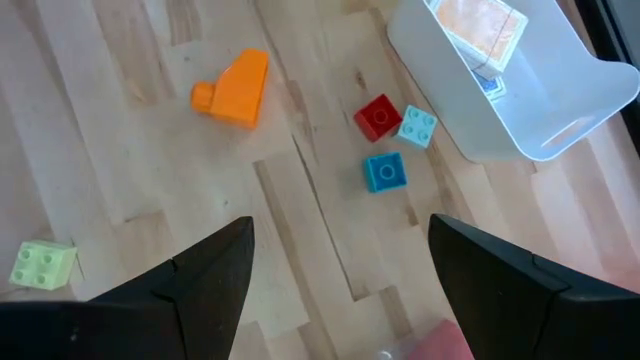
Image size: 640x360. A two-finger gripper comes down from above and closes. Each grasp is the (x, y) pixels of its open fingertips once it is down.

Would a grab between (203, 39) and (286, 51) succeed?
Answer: No

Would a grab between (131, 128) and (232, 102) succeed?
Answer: No

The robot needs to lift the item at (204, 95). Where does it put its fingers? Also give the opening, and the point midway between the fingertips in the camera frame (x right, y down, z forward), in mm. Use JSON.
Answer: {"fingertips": [[183, 104], [278, 76]], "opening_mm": 90, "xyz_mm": [-79, -81, 298]}

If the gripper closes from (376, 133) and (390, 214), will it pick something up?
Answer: No

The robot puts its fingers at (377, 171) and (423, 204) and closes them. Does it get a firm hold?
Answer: No

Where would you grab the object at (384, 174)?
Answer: [[353, 179], [407, 168]]

